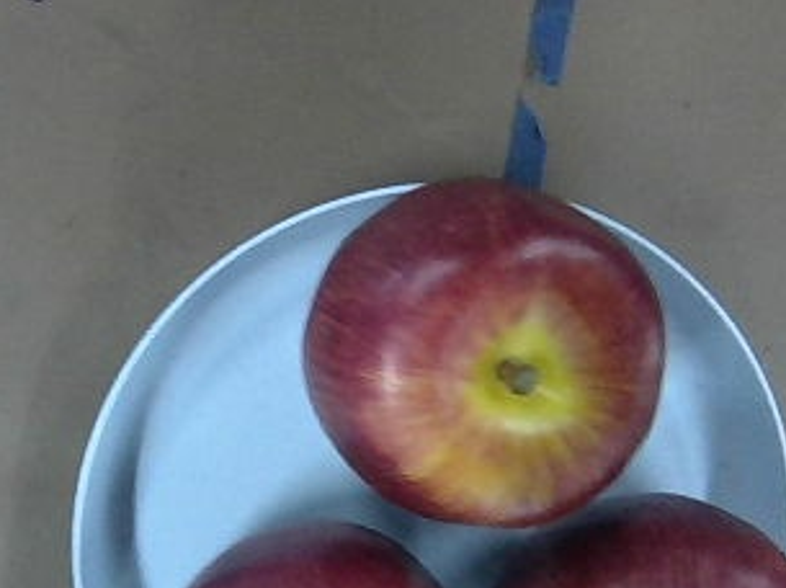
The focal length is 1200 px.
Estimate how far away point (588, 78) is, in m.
0.300
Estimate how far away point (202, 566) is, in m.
0.312
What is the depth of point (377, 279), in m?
0.241
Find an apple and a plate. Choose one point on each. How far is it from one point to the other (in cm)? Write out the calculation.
Apple: at (483, 333), depth ~ 23.7 cm
Plate: at (210, 450), depth ~ 30.7 cm
Offset in the image plane ~ 6.2 cm
Depth offset = 30.7 - 23.7 = 7.0 cm
Straight-line distance = sqrt(offset in the image plane**2 + depth offset**2) = sqrt(6.2**2 + 7.0**2) = 9.4 cm
